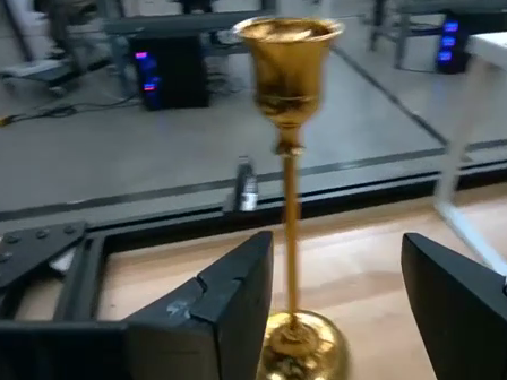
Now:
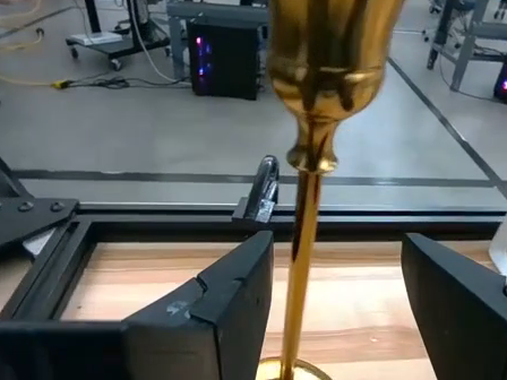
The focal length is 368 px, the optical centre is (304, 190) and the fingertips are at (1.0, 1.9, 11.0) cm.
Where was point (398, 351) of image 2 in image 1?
[374, 290]
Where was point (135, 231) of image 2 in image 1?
[142, 238]
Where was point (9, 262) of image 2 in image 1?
[36, 283]
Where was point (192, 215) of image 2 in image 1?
[190, 217]
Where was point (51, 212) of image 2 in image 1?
[66, 234]
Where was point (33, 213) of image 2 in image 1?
[50, 238]
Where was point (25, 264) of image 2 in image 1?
[53, 281]
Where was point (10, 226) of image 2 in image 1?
[35, 252]
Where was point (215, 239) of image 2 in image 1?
[213, 232]
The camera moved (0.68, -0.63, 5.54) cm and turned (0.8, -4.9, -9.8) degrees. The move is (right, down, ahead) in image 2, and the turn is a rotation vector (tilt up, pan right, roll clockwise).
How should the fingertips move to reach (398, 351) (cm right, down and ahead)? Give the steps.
In image 1: (374, 290)
Lens distortion: small
With the camera's turn undone = (374, 290) rotated by (-0.8, 4.9, 9.8) degrees = (388, 311)
Parallax in y = 311 - 351 = -40 px
Pixels from centre = 311 - 190 = 121 px
Depth = (focal length * move down - pixels from centre * move ahead) / parallax = (368 * (-0.63) - 121 * 5.54) / (-40) = (-231.84 - 670.34) / (-40) = -902.18 / (-40) = 22.6 cm
Right of the camera = (x - centre x) * depth / focal length = (398 - 304) * 22.6 / 368 = 5.8 cm
Down from the camera = (y - centre y) * depth / focal length = (351 - 190) * 22.6 / 368 = 9.9 cm
From the fingertips = (right, down, depth) - fingertips = (5.8, 9.9, 22.6) - (1.0, 1.9, 11.0) = (4.8, 8.0, 11.6) cm
Would closing now pinch that exact spot? no
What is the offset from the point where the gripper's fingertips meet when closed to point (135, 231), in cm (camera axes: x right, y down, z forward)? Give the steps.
In image 1: (142, 238)
Lens distortion: small
With the camera's turn undone = (142, 238) rotated by (-0.8, 4.9, 9.8) degrees = (172, 217)
Parallax in x = 172 - 135 = 37 px
Pixels from centre = 172 - 304 = -132 px
Depth = (focal length * move right - pixels from centre * move ahead) / parallax = (368 * 0.68 - (-132) * 5.54) / 37 = (250.24 - (-731.28)) / 37 = 981.52 / 37 = 26.5 cm
Right of the camera = (x - centre x) * depth / focal length = (135 - 304) * 26.5 / 368 = -12.2 cm
Down from the camera = (y - centre y) * depth / focal length = (231 - 190) * 26.5 / 368 = 3.0 cm
From the fingertips = (right, down, depth) - fingertips = (-12.2, 3.0, 26.5) - (1.0, 1.9, 11.0) = (-13.2, 1.1, 15.5) cm
Would closing now pinch that exact spot? no
